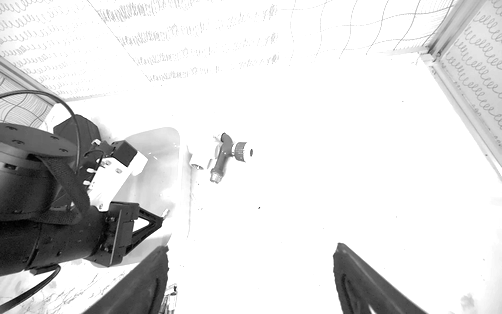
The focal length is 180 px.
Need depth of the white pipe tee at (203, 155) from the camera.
36.4cm
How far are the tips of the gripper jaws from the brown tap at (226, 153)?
28.2cm
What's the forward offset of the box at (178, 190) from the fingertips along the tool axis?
17.9cm
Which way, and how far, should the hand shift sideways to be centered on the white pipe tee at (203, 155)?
Left: 9.6cm
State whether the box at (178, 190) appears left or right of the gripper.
Left
